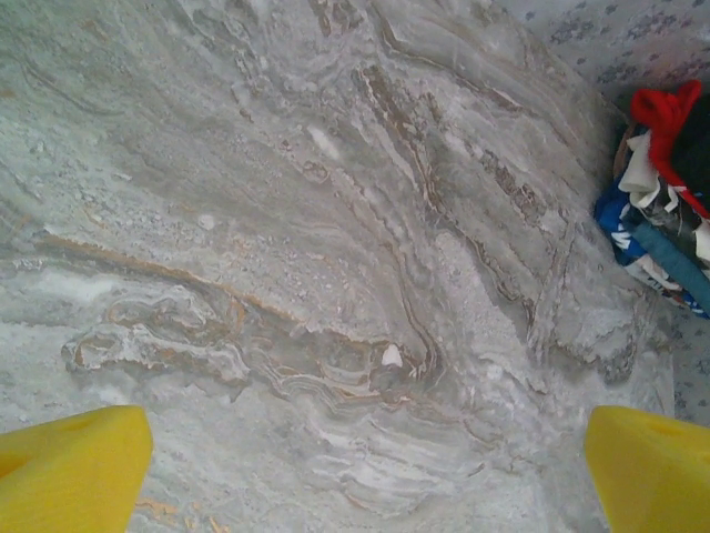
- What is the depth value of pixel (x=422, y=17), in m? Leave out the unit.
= 0.420
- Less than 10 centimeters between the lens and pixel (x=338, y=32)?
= no
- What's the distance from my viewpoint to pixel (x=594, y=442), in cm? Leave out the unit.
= 9.1
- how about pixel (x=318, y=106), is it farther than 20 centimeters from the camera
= yes
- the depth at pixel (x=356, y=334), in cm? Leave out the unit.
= 33.9
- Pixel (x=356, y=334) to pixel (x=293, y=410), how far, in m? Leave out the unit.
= 0.074
